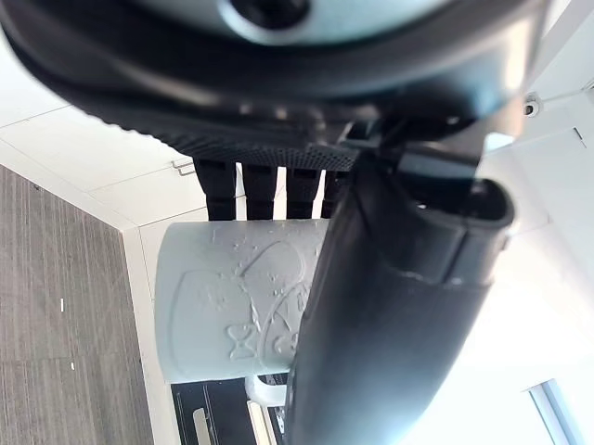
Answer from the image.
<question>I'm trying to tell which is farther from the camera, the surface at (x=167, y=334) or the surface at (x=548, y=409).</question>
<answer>The surface at (x=548, y=409), I'd say.</answer>
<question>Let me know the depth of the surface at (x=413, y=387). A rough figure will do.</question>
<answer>Around 0.06 m.</answer>
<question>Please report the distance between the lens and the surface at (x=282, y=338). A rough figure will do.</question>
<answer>Estimated at 0.09 m.</answer>
